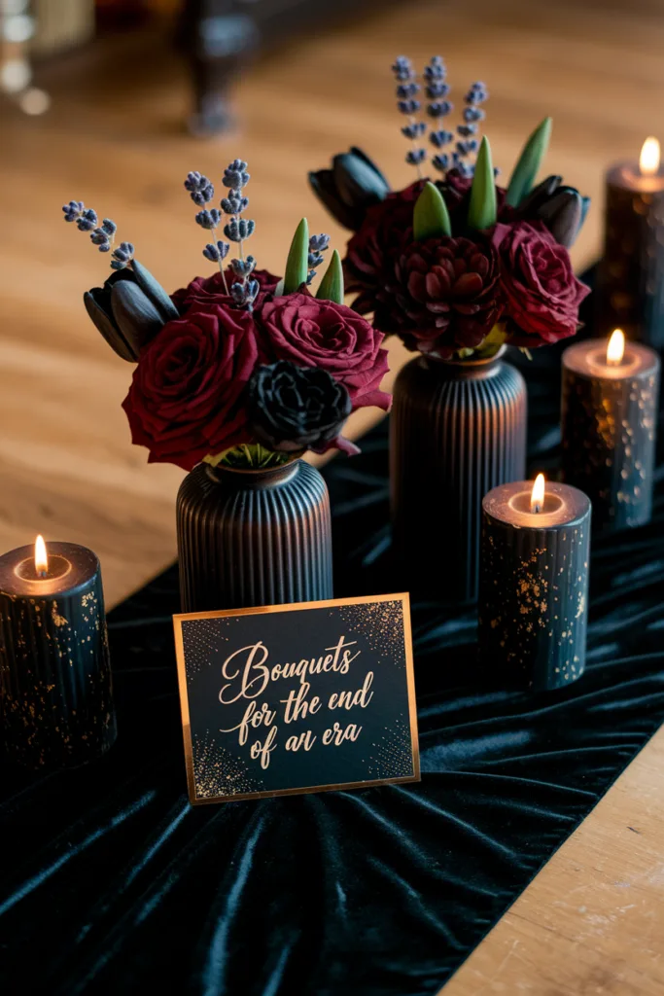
**Am I right that the black ribbed vase seen at [450, 466] is closer to the camera than the floral bouquet seen at [236, 344], or not?**
No.

**Calculate the distance from the lavender sprig seen at [409, 109] to the spot at pixel [288, 653]. Round it. Spell it out.**
Thirty-eight centimetres.

**Find the distance between the lavender sprig seen at [409, 109] and the camera. Round it. Spell it out.**
One hundred thirty-seven centimetres.

**What's the additional depth of the spot at pixel [111, 439] compared with the burning candle seen at [535, 584]? Round it. Spell it out.**
Forty-two centimetres.

**i need the depth for the spot at pixel [288, 653]
Round it. Spell it out.**
One hundred twenty-four centimetres.

